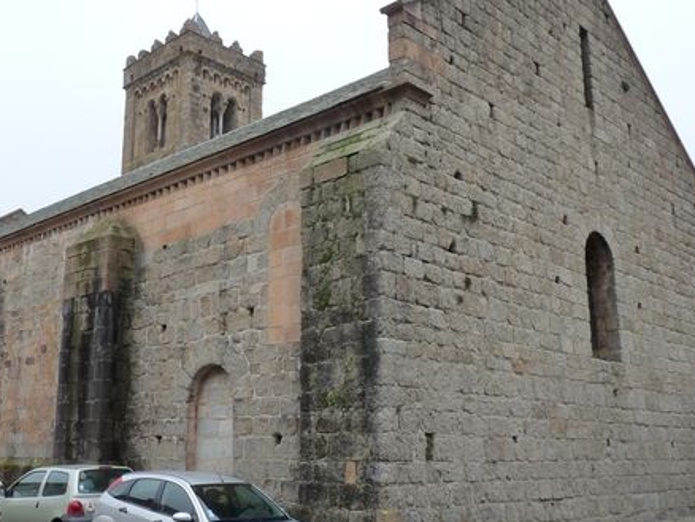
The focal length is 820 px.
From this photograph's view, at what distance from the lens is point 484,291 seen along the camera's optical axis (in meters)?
12.4

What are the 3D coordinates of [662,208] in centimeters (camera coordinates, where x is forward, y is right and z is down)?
(1749, 645, -107)

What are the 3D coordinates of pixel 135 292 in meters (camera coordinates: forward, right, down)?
(15.43, -4.03, 0.60)

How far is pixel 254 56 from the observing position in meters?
44.7

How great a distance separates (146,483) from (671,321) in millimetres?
11086

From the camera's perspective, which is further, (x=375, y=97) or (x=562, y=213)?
(x=562, y=213)

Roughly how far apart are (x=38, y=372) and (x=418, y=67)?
1075cm

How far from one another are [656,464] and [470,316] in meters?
5.80

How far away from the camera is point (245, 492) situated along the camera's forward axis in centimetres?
1028

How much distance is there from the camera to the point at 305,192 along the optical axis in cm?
1184

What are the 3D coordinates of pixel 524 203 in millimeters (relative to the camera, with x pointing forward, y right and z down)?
(13662, 2862, -925)

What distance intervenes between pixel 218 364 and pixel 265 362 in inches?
47.8

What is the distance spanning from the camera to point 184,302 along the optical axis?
14208 millimetres

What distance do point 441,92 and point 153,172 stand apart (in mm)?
6408

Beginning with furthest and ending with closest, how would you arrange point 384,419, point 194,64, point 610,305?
point 194,64
point 610,305
point 384,419

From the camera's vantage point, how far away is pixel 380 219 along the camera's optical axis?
428 inches

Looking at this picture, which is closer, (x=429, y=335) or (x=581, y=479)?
(x=429, y=335)

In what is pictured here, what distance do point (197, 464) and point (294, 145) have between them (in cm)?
546

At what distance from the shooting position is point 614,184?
16188mm

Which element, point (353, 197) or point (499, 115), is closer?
point (353, 197)

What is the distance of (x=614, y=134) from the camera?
1663 cm

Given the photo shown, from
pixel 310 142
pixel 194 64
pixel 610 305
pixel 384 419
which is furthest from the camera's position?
pixel 194 64

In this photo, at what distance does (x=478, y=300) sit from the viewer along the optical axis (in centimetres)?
1220
